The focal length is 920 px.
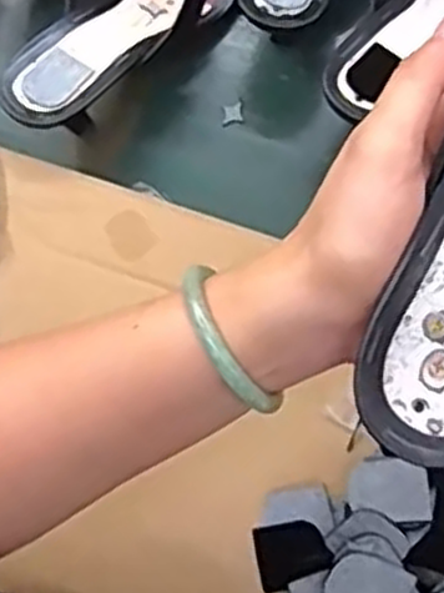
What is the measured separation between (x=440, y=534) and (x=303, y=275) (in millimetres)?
202

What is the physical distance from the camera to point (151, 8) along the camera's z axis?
56.6 cm

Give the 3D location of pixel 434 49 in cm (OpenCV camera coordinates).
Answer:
(7.2, -8.3, 30.0)

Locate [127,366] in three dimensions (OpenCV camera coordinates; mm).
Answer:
(-34, 24, 336)

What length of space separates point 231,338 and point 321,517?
17.6 cm

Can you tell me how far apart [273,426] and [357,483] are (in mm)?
55

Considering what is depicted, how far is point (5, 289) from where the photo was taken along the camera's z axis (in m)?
0.521

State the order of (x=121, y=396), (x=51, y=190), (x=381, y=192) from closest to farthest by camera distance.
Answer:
(x=381, y=192) → (x=121, y=396) → (x=51, y=190)

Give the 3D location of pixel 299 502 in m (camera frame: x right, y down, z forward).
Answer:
(0.039, 0.101, 0.477)

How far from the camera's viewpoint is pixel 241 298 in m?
0.322

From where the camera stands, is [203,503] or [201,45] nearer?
[203,503]

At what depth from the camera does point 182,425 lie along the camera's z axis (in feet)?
1.140

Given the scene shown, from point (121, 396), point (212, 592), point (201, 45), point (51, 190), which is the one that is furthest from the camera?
point (201, 45)

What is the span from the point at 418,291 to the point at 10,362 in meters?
0.156

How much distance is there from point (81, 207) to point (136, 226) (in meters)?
0.034

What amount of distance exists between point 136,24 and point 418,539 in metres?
0.331

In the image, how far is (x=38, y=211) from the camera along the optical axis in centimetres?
52.9

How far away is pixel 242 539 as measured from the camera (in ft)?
1.589

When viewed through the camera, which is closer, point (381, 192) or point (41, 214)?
point (381, 192)

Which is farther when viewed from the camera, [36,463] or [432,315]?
[36,463]

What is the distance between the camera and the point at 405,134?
29.6 cm

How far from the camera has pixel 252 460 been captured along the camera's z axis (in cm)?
49.2

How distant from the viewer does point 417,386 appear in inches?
12.29
